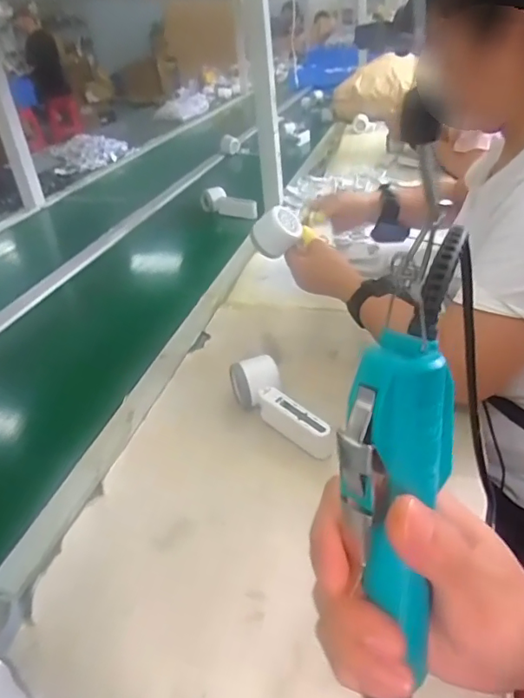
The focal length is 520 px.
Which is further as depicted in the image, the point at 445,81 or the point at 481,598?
the point at 445,81

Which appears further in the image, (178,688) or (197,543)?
(197,543)

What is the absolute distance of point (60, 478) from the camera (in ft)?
6.283

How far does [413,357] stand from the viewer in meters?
0.199

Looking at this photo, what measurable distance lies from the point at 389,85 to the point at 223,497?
1882 mm

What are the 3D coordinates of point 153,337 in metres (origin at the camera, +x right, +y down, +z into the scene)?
(-0.382, -0.044, 1.885)

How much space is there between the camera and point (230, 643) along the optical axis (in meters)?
0.430

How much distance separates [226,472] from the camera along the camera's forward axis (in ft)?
1.836

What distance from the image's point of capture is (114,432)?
63.9 centimetres

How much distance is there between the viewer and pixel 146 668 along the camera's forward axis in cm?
42.3

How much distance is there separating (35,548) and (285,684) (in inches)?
10.45

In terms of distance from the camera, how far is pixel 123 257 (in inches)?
65.71

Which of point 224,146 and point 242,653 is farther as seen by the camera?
point 224,146

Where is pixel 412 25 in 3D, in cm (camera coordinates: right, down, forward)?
(17.9, -38.5, 59.3)

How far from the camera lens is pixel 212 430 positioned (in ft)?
2.034

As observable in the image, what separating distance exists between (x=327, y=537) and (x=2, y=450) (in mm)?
1803

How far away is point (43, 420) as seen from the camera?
1.846 metres

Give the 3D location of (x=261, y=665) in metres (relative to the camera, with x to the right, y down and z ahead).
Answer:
(0.000, 0.240, 0.413)

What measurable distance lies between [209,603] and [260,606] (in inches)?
1.71

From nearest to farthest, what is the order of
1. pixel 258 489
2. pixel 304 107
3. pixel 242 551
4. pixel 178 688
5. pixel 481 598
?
pixel 481 598, pixel 178 688, pixel 242 551, pixel 258 489, pixel 304 107

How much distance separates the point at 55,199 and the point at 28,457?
932 mm

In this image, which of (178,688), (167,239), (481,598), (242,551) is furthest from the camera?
(167,239)

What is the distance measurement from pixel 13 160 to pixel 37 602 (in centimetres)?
117.0
